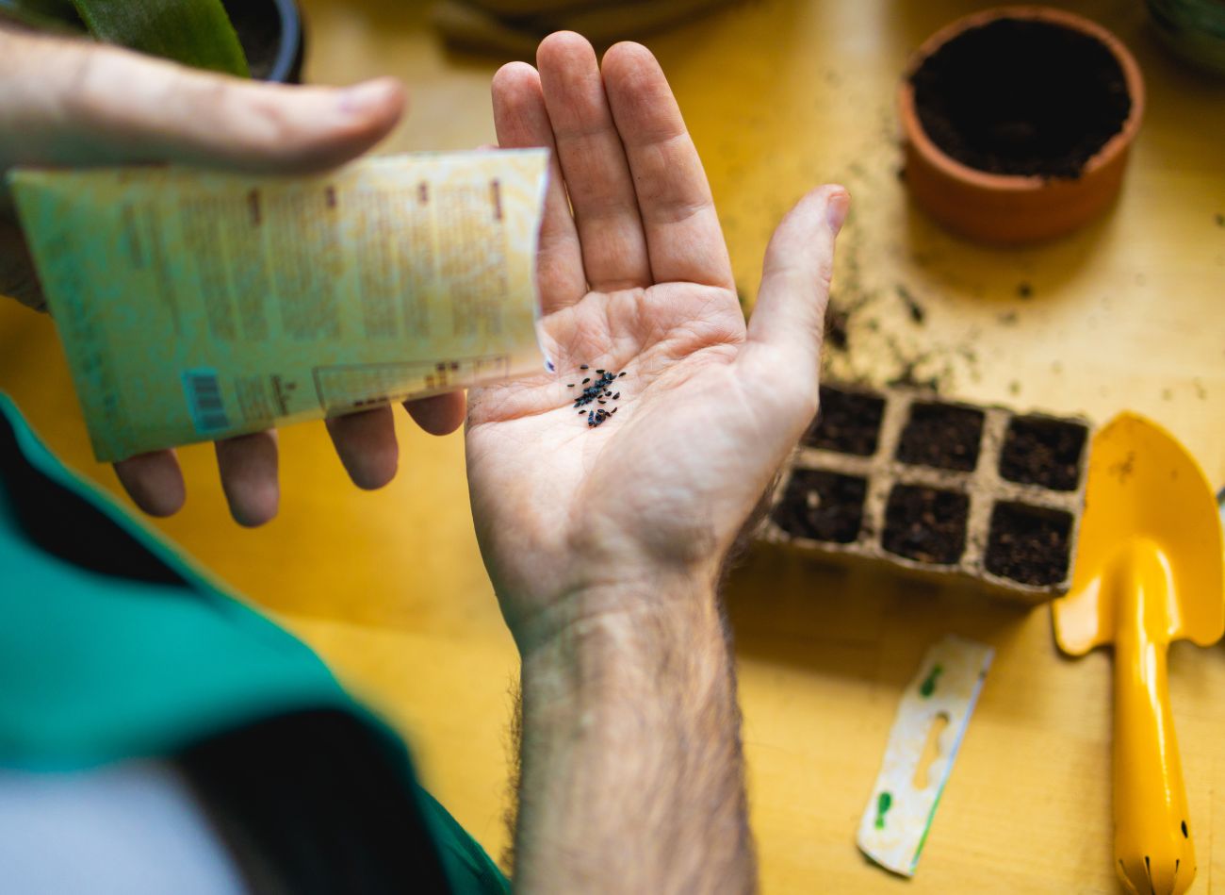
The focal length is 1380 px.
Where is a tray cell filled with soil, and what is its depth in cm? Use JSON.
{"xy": [822, 506], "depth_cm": 59.8}
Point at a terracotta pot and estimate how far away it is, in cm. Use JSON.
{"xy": [1016, 192], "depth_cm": 62.4}
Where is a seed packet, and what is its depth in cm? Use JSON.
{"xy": [282, 290], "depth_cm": 43.0}
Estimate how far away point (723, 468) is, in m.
0.469
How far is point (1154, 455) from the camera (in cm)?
58.8
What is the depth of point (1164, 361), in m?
0.627
